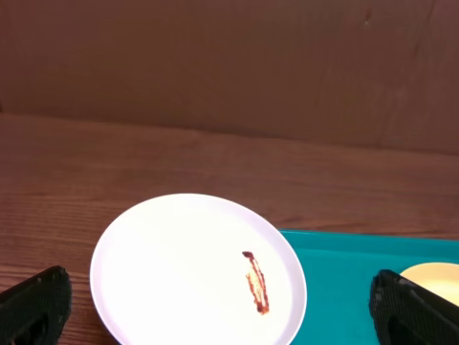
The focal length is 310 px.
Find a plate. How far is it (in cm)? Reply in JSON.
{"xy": [193, 257], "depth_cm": 31.1}
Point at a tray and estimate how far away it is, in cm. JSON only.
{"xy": [341, 258], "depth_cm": 34.1}
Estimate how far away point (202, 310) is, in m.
0.27
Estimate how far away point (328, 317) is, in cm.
27.5
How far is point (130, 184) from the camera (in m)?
0.44
